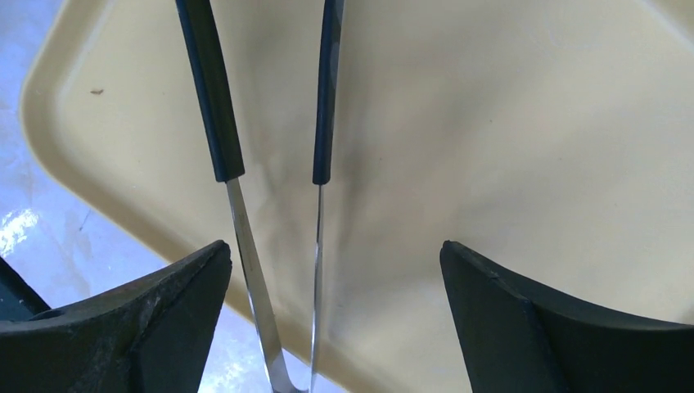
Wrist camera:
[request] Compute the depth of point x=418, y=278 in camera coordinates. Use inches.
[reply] The camera is 6.8 in from point x=418, y=278.
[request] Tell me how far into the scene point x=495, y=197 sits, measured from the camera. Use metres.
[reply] Looks like 0.162 m.
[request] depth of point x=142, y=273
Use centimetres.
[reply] That's 19.4 cm.
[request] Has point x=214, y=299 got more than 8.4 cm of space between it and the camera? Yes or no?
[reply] Yes.
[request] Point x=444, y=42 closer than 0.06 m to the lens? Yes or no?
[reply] No.
